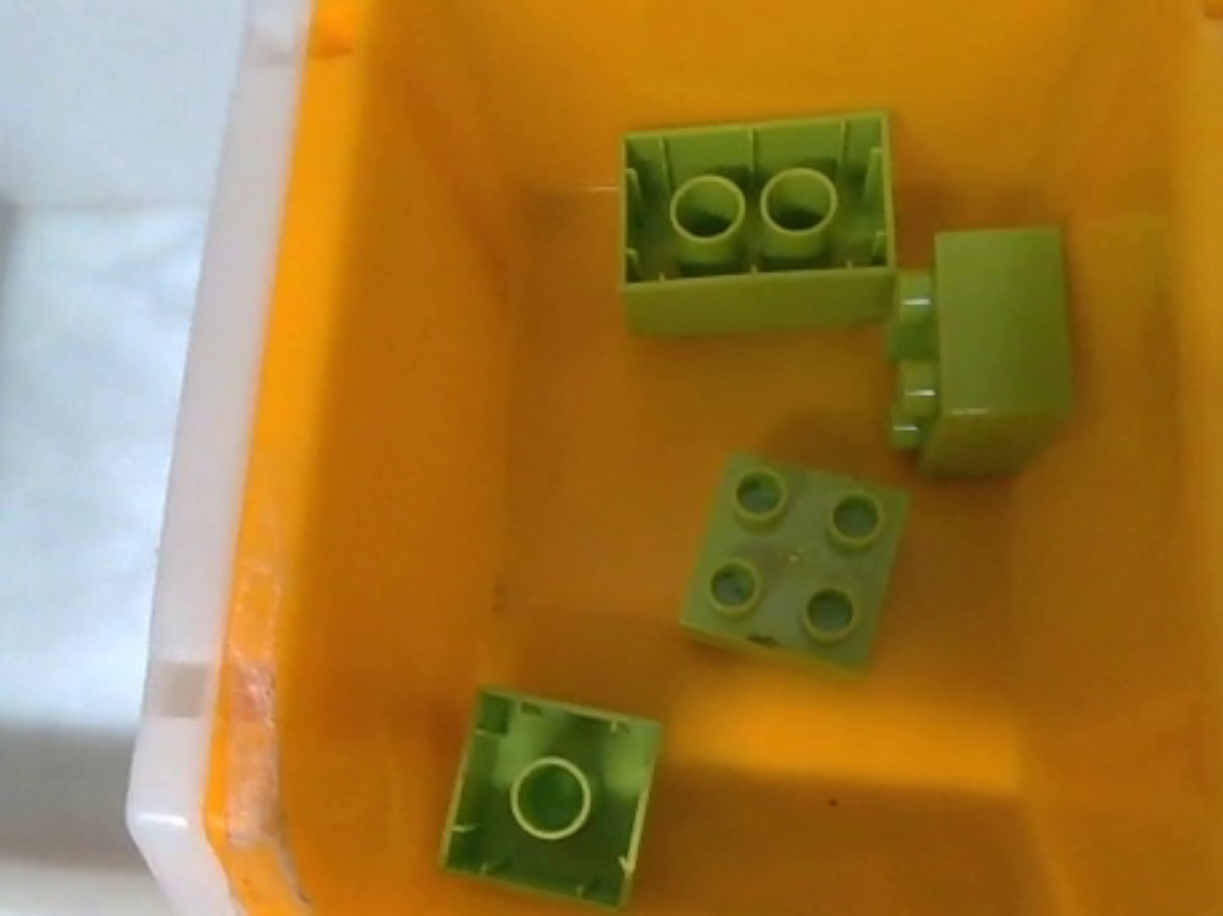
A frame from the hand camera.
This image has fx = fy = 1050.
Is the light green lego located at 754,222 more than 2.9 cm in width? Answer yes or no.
Yes
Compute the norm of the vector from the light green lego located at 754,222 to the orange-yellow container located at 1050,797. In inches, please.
Approximately 4.3 in
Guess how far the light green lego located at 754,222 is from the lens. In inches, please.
Approximately 7.3 in
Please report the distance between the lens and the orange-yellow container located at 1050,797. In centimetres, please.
Approximately 16.3 cm
